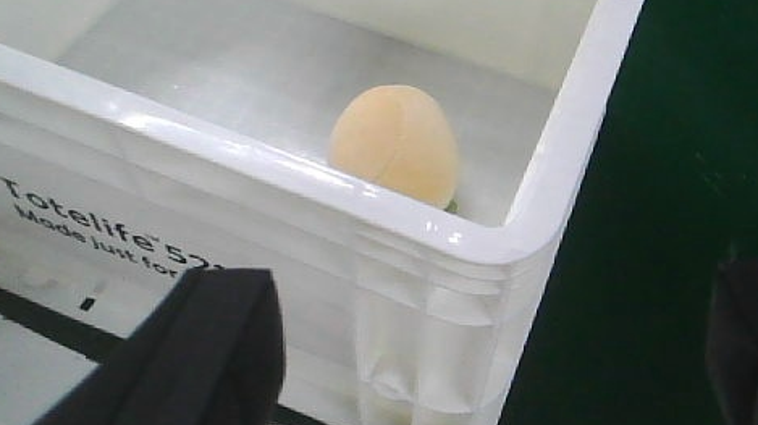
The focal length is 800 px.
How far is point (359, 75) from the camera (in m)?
0.55
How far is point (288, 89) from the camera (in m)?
0.54
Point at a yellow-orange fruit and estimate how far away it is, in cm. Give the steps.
Position in the image: (398, 143)
Opposite edges: (341, 115), (457, 159)
Span in pixels = √((457 − 341)² + (159 − 115)²) = 124 px
Real span ≈ 6.8 cm
Depth = focal length × real span ÷ span in pixels = 800 × 6.8 ÷ 124 = 43.9 cm
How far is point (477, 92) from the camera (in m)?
0.56
